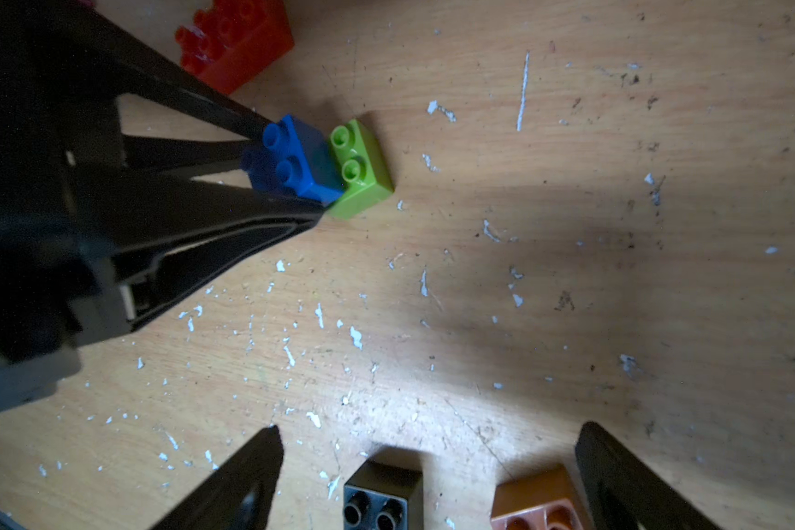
Query: Rotating the image by a half turn, which half holds the orange brick near column 537, row 514, right or left?
Result: Left
Query: Were the black brick near column 382, row 504 swapped with the orange brick near column 537, row 514, would the black brick near column 382, row 504 move toward the left side of the frame?
Result: No
